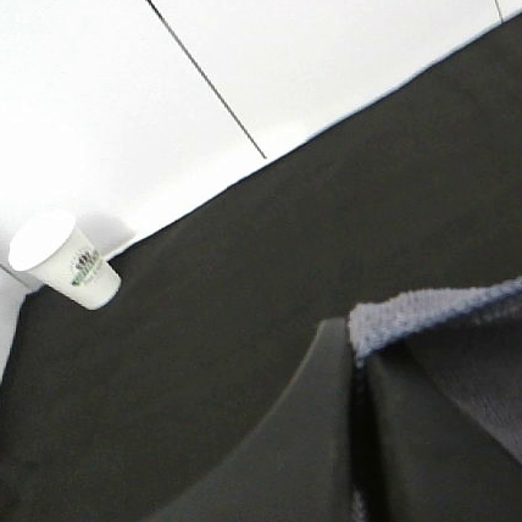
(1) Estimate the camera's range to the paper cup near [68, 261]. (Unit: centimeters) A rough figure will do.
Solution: 75 cm.
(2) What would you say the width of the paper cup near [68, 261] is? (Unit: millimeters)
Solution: Roughly 82 mm.
